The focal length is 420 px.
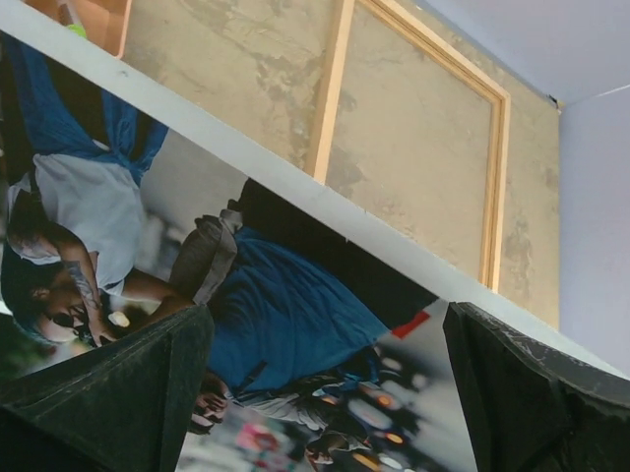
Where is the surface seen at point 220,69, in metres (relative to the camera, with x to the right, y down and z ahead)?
(-0.087, -0.154, 0.399)

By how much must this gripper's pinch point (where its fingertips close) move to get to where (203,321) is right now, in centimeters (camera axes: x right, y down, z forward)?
(-4.2, 0.2, -0.4)

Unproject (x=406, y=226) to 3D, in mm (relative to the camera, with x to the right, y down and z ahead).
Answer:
(114, -12, 521)

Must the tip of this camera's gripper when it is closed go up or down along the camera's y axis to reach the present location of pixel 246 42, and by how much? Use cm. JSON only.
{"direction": "up", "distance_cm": 21.4}

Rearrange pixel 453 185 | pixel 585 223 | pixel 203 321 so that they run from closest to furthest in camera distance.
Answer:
pixel 203 321 → pixel 453 185 → pixel 585 223

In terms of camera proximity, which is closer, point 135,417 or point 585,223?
point 135,417

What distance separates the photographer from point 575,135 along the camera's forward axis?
31.55 inches

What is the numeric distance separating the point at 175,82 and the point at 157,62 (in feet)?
0.067

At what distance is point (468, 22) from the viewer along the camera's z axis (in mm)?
631

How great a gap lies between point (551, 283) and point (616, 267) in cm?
11.3

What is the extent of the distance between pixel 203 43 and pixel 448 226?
0.370 m

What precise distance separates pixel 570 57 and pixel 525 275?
1.256 ft

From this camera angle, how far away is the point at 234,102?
0.404 m

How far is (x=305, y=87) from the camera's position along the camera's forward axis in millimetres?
451

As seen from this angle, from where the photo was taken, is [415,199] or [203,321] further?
[415,199]

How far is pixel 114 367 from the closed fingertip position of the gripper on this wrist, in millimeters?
73

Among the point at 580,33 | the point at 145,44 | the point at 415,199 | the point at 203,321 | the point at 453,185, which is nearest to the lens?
the point at 203,321

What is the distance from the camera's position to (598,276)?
2.346ft

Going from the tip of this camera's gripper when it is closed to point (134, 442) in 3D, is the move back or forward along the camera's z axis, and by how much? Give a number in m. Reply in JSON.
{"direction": "back", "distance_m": 0.049}

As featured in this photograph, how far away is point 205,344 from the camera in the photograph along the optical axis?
0.145 metres

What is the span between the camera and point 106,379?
0.089 meters

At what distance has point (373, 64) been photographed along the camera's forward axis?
20.16 inches

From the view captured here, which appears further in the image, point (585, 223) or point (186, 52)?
point (585, 223)

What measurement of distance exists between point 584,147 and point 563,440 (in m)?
0.887

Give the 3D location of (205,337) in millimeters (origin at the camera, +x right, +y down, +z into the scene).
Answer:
(-36, 34, 145)

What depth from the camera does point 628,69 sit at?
0.691 meters
